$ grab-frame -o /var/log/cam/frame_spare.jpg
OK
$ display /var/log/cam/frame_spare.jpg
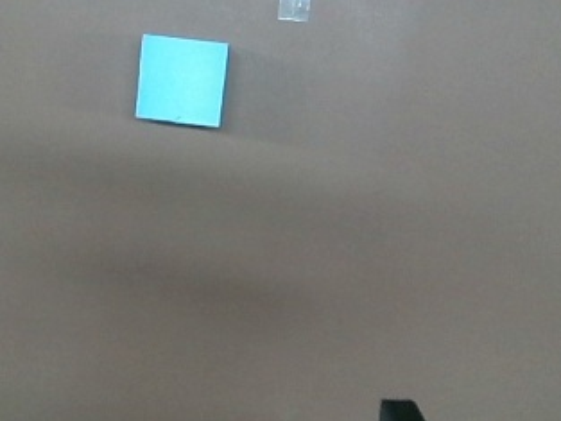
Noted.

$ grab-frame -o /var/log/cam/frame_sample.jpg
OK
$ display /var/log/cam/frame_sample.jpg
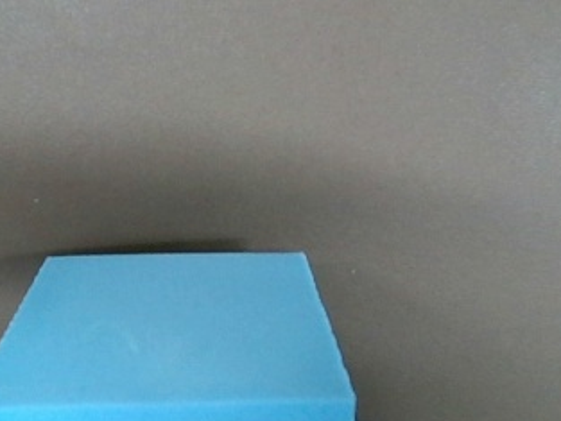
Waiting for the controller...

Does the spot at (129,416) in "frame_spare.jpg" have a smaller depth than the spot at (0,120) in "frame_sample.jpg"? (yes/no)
no
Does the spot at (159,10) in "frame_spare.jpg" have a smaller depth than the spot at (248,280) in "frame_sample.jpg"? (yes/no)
no
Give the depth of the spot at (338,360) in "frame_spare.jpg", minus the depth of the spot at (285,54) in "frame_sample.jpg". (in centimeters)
45.0cm
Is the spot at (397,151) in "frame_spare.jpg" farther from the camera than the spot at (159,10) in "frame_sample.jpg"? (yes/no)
yes
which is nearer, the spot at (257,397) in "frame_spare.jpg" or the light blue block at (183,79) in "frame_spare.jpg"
the light blue block at (183,79) in "frame_spare.jpg"
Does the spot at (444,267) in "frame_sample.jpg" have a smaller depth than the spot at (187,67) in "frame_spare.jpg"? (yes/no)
yes
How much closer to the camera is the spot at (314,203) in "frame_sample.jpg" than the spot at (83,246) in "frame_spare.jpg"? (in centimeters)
39.7cm
